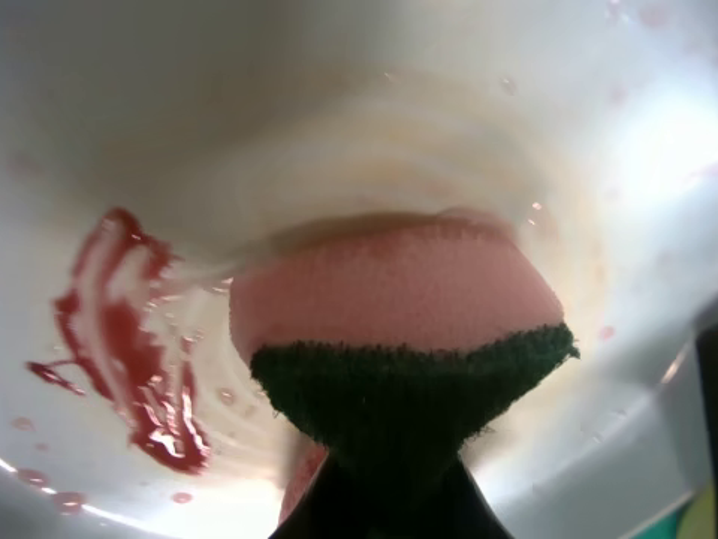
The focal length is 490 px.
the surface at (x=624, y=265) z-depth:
96 mm
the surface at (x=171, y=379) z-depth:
103 mm
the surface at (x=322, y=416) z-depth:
66 mm
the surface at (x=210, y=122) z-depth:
75 mm
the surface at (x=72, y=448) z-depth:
112 mm
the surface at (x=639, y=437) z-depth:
123 mm
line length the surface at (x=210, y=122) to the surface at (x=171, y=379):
56 mm
